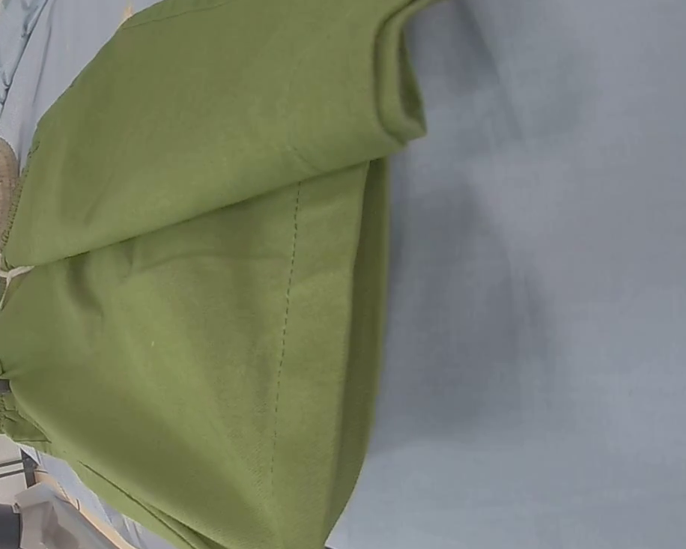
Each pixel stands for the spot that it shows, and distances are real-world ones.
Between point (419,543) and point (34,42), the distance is 1.007 m.
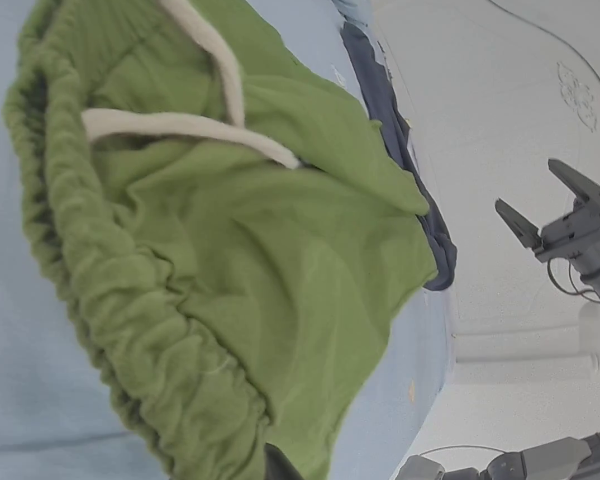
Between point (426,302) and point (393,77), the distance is 0.805 m.
